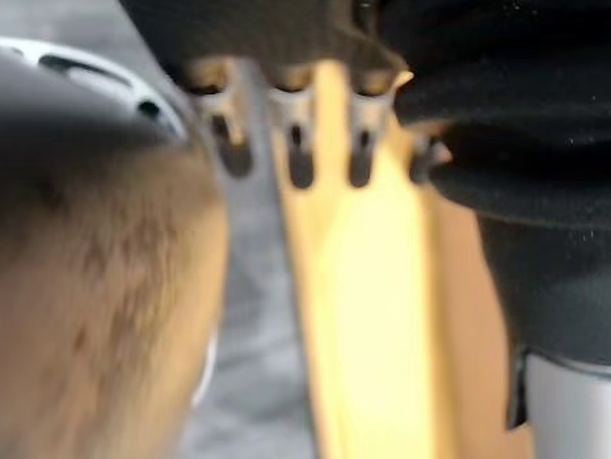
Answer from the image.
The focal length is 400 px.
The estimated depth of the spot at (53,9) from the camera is 441 millimeters.
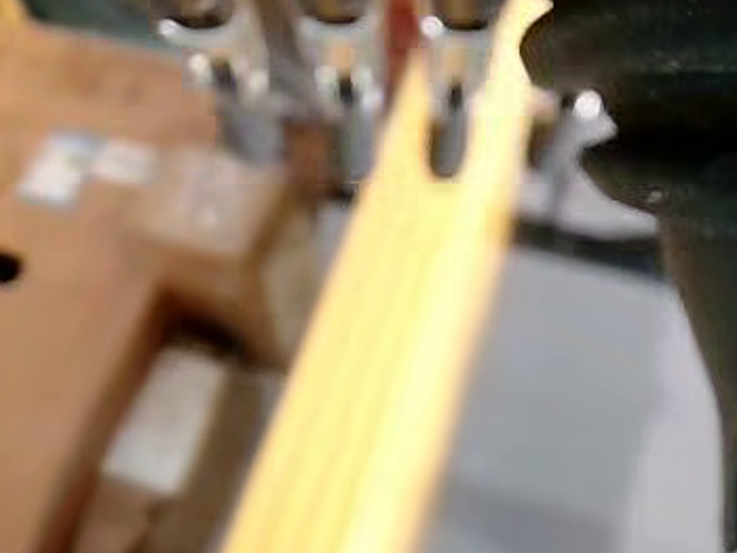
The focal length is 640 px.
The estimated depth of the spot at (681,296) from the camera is 74 millimeters.
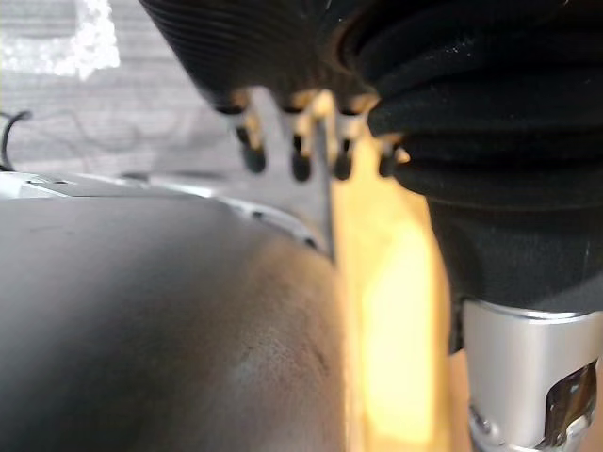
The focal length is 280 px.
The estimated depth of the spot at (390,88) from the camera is 65 millimeters.
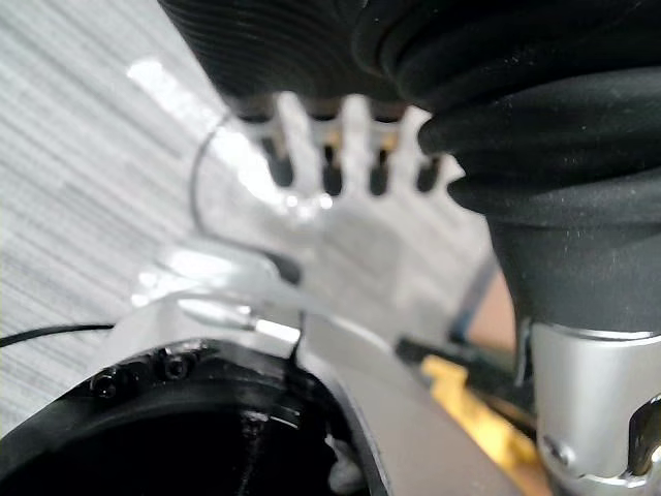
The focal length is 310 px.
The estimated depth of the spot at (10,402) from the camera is 416 millimeters.
